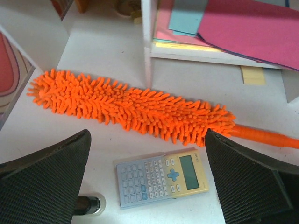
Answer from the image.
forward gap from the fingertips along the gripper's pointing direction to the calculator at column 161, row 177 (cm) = 4.0
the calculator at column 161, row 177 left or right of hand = right
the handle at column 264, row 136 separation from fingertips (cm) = 29.6
